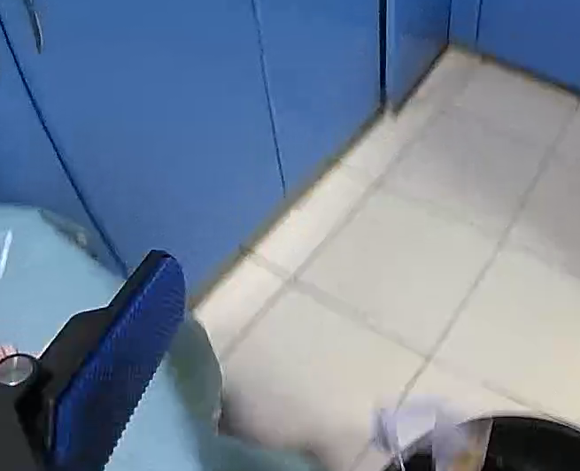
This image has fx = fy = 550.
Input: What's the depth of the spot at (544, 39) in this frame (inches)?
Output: 47.7 in
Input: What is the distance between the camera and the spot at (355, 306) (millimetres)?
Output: 997 mm
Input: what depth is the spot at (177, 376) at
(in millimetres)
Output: 312 mm
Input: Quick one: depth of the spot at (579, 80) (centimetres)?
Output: 122.2 cm
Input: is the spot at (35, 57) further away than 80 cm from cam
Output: Nope
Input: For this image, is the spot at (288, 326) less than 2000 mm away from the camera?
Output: Yep
